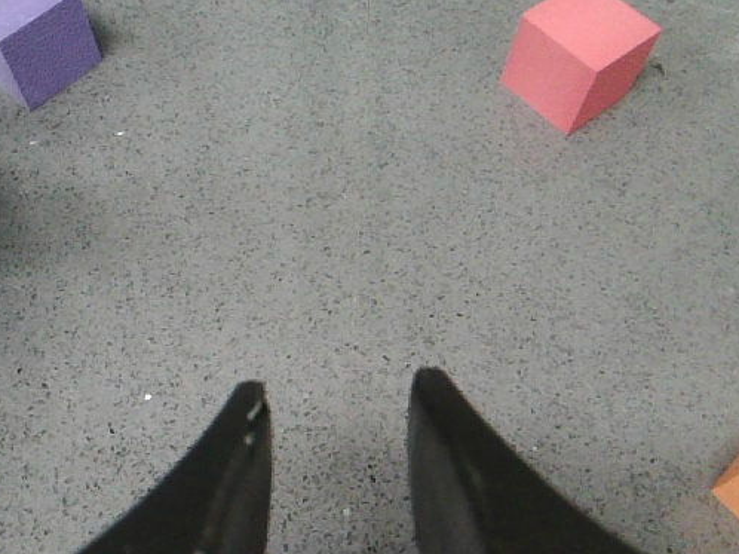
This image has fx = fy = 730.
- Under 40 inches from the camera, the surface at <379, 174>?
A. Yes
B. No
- A.
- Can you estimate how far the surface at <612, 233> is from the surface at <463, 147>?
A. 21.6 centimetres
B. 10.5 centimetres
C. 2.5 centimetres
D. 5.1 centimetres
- B.
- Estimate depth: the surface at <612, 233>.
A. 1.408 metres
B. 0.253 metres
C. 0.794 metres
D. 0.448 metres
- D.
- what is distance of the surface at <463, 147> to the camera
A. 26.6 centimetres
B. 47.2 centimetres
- B.
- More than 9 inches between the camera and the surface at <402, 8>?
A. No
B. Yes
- B.
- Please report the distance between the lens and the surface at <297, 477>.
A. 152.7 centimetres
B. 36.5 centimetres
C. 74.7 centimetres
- B.
